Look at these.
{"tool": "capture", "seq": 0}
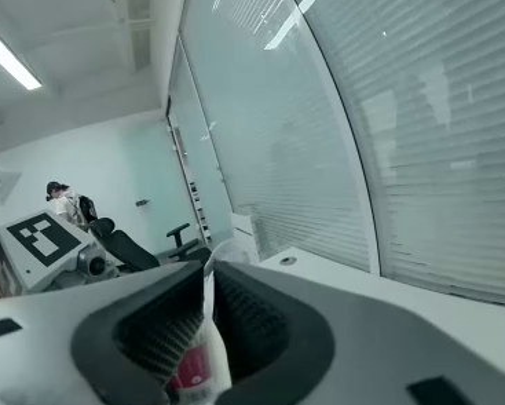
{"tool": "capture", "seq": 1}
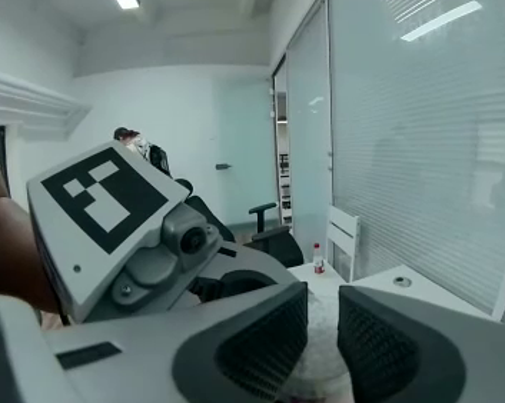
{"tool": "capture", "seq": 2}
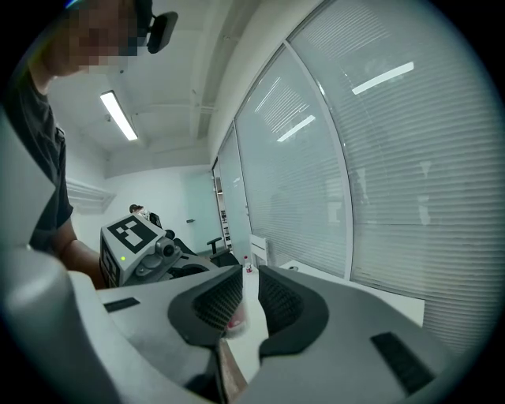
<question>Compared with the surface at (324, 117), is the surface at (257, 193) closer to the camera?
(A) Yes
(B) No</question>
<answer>B</answer>
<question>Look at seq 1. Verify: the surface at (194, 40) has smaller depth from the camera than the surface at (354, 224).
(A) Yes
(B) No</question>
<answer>B</answer>
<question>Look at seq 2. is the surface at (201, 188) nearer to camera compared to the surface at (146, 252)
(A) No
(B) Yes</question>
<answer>A</answer>
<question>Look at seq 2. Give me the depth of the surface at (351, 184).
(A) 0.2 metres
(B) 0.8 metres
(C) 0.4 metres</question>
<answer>C</answer>
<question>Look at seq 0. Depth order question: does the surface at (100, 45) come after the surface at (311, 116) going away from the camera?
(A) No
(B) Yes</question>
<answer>B</answer>
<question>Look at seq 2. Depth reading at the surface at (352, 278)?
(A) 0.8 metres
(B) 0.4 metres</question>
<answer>B</answer>
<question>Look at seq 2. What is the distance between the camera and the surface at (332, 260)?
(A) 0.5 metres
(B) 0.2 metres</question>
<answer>A</answer>
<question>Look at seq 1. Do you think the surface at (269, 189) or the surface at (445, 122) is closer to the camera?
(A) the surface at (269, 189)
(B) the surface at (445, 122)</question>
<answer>B</answer>
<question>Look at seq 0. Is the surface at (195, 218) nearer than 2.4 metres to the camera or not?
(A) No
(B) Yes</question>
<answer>A</answer>
